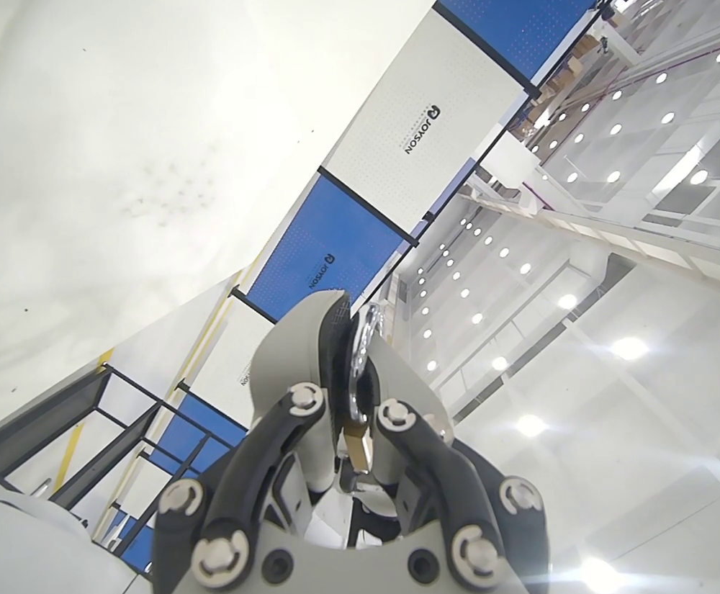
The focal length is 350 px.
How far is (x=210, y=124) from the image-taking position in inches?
9.49

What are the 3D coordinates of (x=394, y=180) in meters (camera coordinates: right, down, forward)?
(0.312, -1.034, 3.166)

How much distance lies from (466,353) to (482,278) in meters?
2.688

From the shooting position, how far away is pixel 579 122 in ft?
38.847

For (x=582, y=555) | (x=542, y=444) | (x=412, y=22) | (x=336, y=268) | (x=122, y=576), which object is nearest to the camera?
(x=122, y=576)

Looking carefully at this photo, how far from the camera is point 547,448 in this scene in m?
8.109

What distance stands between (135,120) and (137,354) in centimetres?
310.8

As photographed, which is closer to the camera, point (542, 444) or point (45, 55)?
point (45, 55)

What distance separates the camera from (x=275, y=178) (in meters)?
0.453

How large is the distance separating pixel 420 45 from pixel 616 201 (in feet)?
29.999

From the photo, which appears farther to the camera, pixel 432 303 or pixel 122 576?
pixel 432 303

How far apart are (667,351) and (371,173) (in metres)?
8.169

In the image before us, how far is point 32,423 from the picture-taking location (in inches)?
64.58

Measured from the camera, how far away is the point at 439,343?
11.434m

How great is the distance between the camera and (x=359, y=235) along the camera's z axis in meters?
3.396

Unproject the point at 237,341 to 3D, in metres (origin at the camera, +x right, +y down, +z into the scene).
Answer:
(-1.578, 0.575, 4.407)

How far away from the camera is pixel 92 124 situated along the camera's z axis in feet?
0.516

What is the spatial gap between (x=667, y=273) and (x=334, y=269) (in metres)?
8.897

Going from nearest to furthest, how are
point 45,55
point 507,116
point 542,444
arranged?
point 45,55 → point 507,116 → point 542,444

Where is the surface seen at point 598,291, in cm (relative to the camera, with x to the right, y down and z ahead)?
(652.2, -15.1, 928.0)

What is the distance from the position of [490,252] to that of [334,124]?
12.298 m

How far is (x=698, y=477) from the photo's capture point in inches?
223.07

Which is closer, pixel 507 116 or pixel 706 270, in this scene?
pixel 507 116
